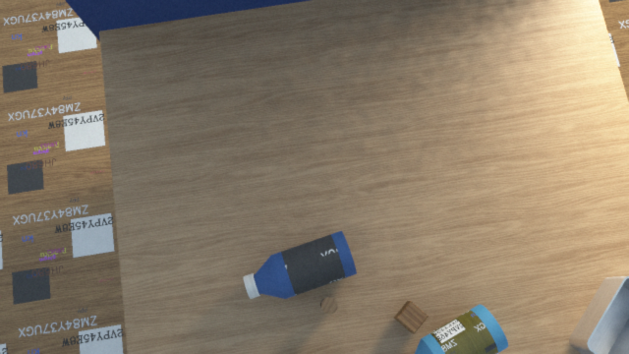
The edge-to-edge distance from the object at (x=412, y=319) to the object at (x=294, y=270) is 7.4 centimeters.
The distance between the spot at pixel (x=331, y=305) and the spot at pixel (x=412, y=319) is 11.6 centimeters.
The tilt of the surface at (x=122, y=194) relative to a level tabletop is 0°.
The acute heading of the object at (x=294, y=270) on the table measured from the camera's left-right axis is 19°.
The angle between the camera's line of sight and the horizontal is 78°.
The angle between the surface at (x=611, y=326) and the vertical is 90°.
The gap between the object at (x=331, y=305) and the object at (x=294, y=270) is 1.5 centimeters.
